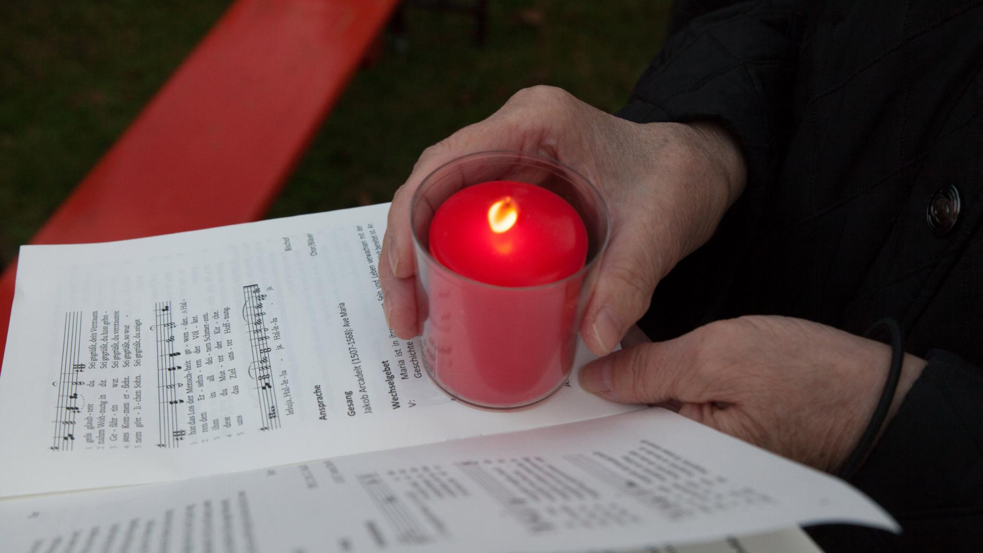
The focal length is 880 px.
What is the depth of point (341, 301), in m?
0.368
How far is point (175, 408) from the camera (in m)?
0.325
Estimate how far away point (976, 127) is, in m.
0.321
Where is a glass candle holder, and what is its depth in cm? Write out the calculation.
Location: (502, 317)
Opposite edges: (490, 407), (516, 151)
Size in pixels = √((516 − 490)² + (407 − 151)²) = 257 px
True size ≈ 9.0 cm
Distance = focal length × true size ÷ size in pixels = 880 × 9.0 ÷ 257 = 30.8 cm
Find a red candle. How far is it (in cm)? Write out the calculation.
Location: (517, 299)
Opposite edges: (494, 405), (513, 181)
Size in pixels = √((513 − 494)² + (405 − 181)²) = 225 px
True size ≈ 7.6 cm
Distance = focal length × true size ÷ size in pixels = 880 × 7.6 ÷ 225 = 29.7 cm
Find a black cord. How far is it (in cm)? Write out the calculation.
Location: (882, 404)
Opposite edges: (852, 475), (895, 322)
Size in pixels = √((895 − 852)² + (475 − 322)²) = 159 px
True size ≈ 5.5 cm
Distance = focal length × true size ÷ size in pixels = 880 × 5.5 ÷ 159 = 30.4 cm
